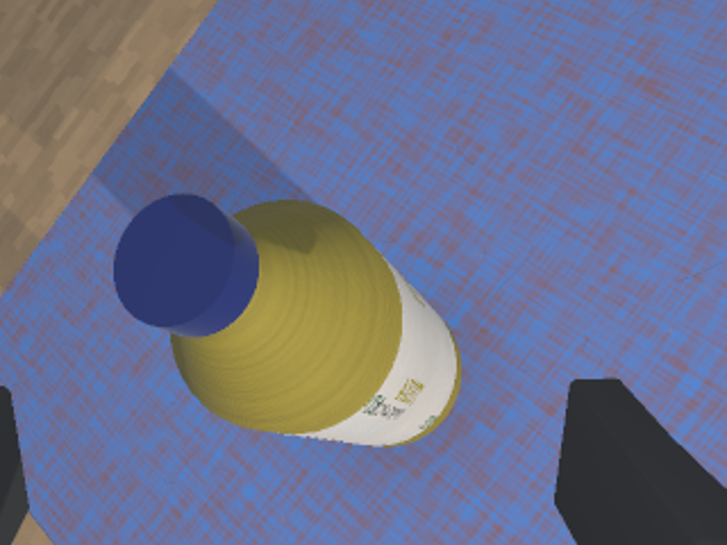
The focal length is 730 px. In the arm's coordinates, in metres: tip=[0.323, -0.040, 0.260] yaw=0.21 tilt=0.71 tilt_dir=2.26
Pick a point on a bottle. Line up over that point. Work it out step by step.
Bottle: pixel (289, 321)
Where the gripper would land if lowered vertically: (474, 464)
Error right in the image ≈ -0.020 m
Error up in the image ≈ 0.031 m
Image right, in the arm's axes = (cos(yaw), sin(yaw)) = (cos(0.21), sin(0.21)) = (0.978, 0.208)
Image up, in the arm's axes = (-sin(yaw), cos(yaw)) = (-0.208, 0.978)
Move = error right * image right + error up * image up = -0.020 * (0.978, 0.208) + 0.031 * (-0.208, 0.978) = (-0.026, 0.026) m
New position = tip + move = (0.323, -0.040) + (-0.026, 0.026) = (0.297, -0.014) m
Distance to move = sqrt((-0.026)^2 + 0.026^2) = 0.037 m
Lined up before the move (within 0.02 m)? 0.037 >= 0.02, so no
